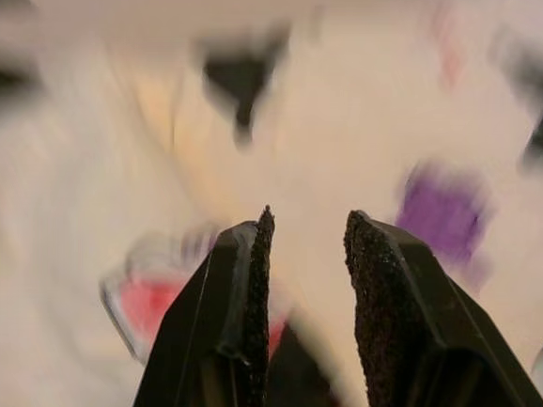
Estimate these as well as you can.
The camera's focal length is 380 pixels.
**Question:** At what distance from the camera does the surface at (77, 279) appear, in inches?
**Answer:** 11.1 in

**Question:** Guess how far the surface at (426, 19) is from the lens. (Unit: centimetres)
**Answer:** 50.2 cm

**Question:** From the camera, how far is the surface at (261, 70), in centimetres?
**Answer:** 38.2 cm

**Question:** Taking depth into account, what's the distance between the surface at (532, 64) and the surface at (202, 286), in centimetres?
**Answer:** 58.3 cm

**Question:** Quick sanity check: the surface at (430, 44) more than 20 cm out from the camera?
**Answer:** Yes

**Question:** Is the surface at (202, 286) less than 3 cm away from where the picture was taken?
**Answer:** No

